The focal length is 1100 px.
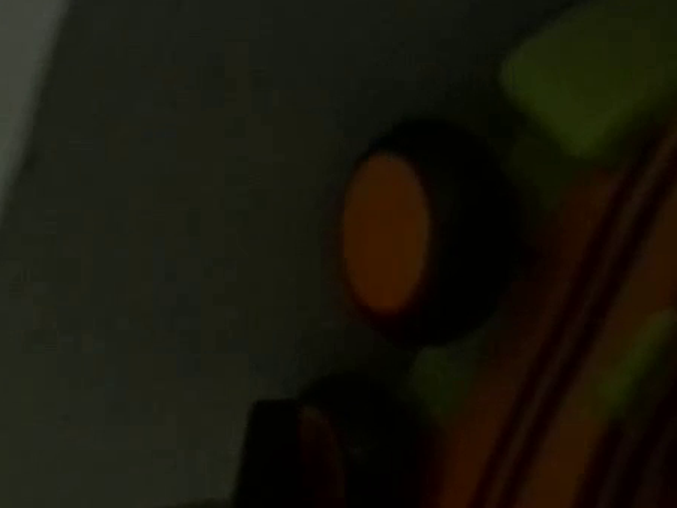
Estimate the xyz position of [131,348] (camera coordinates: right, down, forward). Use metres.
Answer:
(-0.028, 0.013, 0.148)

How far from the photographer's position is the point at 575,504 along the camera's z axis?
0.426ft

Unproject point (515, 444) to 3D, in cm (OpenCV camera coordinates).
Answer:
(2.2, 2.4, 13.5)

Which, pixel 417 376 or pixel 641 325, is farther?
pixel 417 376

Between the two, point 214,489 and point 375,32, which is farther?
point 214,489

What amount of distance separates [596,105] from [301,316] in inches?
2.06

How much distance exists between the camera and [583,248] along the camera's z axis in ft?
0.419

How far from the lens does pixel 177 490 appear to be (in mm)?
169

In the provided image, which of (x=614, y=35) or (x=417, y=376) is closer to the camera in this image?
(x=614, y=35)

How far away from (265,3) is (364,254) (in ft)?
0.109

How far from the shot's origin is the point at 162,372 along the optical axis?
15.2 centimetres

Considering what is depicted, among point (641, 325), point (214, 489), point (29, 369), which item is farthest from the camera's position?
point (214, 489)

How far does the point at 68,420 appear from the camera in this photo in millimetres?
152

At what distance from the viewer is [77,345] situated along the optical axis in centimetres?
14.4

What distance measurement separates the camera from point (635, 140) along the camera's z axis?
0.412ft

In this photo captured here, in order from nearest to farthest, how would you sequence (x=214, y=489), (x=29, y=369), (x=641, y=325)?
(x=641, y=325)
(x=29, y=369)
(x=214, y=489)

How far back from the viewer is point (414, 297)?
0.431ft

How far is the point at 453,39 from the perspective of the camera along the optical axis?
5.36 inches

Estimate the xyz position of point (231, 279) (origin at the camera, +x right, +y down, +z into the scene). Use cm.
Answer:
(-1.4, 0.3, 14.6)

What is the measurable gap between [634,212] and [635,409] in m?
0.023

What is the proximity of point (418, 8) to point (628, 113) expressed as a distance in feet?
0.091

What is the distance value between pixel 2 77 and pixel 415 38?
49mm
